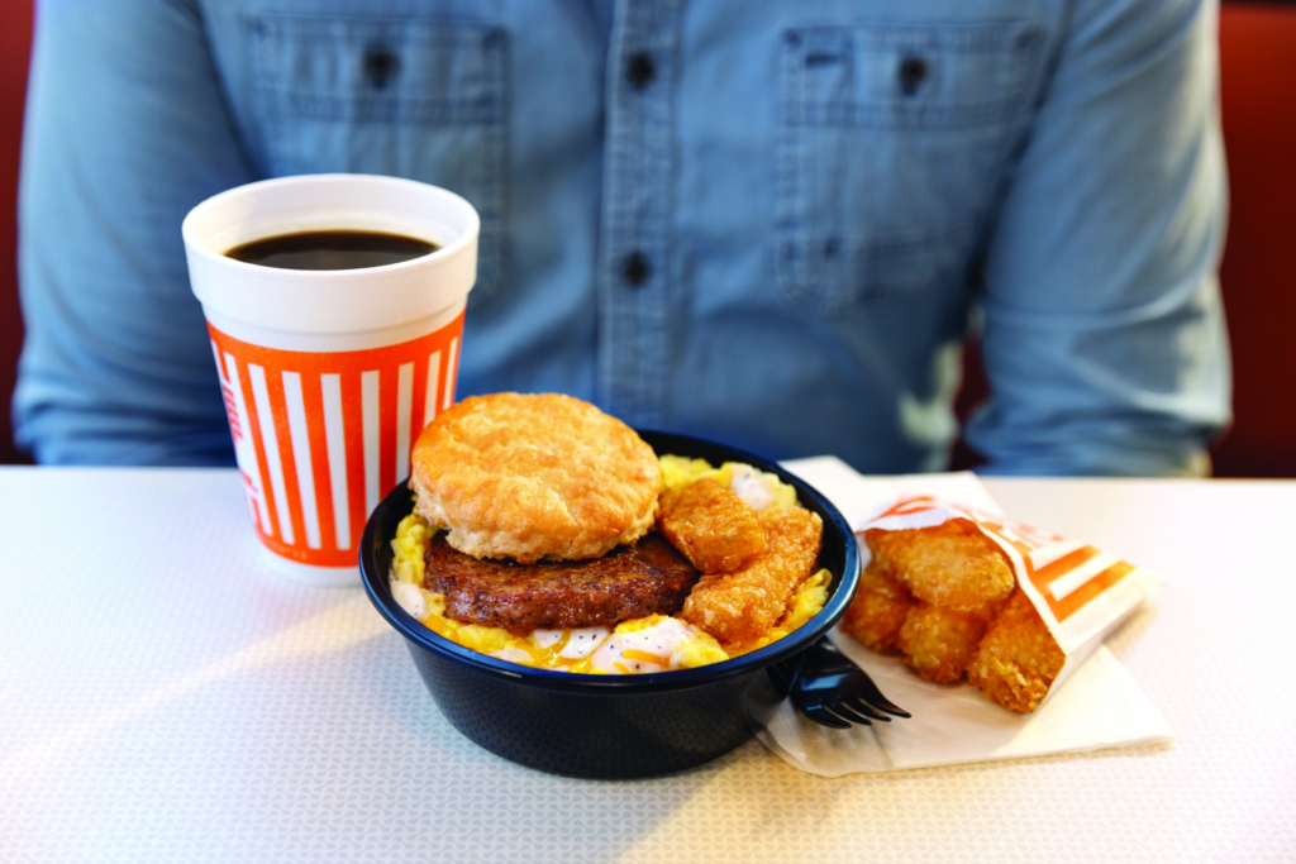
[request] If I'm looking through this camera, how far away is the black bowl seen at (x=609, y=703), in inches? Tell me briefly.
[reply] The distance between the lens and the black bowl seen at (x=609, y=703) is 19.2 inches.
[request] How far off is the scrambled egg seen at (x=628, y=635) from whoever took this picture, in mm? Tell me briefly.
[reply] The scrambled egg seen at (x=628, y=635) appears at a camera distance of 498 millimeters.
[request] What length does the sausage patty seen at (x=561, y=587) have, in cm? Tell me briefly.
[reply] Judging from the image, the sausage patty seen at (x=561, y=587) is about 9.2 centimeters long.
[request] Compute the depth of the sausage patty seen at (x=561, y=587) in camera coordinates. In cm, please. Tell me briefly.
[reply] From the viewpoint of this photo, the sausage patty seen at (x=561, y=587) is 50.8 centimeters away.
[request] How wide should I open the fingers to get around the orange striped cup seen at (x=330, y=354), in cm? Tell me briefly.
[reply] The true width of the orange striped cup seen at (x=330, y=354) is 9.2 centimeters.
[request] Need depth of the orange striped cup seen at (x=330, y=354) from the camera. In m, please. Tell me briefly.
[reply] Along the camera's viewing axis, the orange striped cup seen at (x=330, y=354) is 0.551 meters out.
